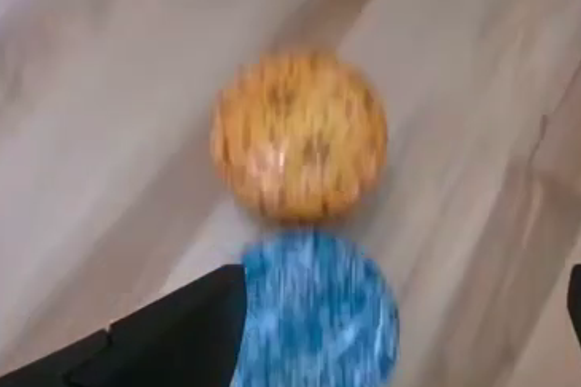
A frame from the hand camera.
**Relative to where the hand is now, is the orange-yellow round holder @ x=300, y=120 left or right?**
Left

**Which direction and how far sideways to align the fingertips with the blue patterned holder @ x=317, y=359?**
2.3 cm left

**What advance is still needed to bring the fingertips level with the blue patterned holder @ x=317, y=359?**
1.8 cm

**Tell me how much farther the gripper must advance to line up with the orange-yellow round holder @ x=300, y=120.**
6.2 cm

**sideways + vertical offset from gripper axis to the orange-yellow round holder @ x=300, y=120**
3.0 cm left, 2.5 cm up

